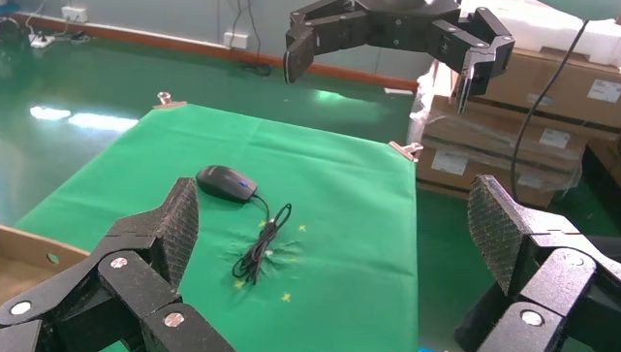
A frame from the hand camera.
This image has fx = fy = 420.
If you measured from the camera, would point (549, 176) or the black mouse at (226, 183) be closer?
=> The closer one is the black mouse at (226, 183).
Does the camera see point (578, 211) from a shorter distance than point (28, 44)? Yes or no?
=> Yes
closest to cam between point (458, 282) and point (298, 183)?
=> Point (298, 183), by the look of it.
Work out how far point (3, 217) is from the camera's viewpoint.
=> I'd estimate 1.59 m.
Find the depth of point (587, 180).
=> The camera is 2.16 m from point (587, 180).
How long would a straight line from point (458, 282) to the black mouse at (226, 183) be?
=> roughly 1.20 m
